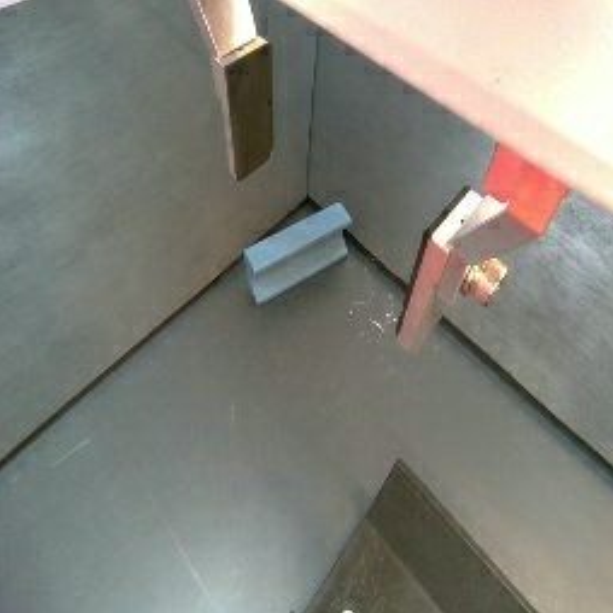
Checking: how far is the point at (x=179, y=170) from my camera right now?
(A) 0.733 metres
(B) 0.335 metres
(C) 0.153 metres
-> (B) 0.335 metres
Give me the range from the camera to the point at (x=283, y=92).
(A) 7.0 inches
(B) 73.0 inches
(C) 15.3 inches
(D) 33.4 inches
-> (C) 15.3 inches
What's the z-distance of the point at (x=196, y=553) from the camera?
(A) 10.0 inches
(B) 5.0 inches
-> (A) 10.0 inches
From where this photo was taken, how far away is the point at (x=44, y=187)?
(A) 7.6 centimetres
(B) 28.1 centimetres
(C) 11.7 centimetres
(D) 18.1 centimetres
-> (B) 28.1 centimetres
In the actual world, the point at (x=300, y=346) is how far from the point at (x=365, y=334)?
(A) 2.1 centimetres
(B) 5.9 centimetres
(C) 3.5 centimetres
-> (B) 5.9 centimetres
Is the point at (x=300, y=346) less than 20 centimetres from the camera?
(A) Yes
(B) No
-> (B) No
